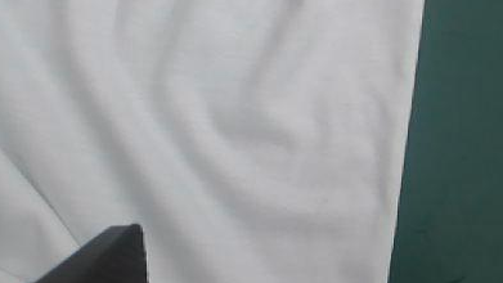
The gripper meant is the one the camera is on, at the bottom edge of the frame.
How much more forward travel do the fingers need to be level with the cloth at [165, 16]? Tell me briefly. -> 17.5 centimetres.
How far must the arm move sideways so the gripper is aligned with the cloth at [165, 16]? Tell me briefly. -> 6.9 centimetres left or so.
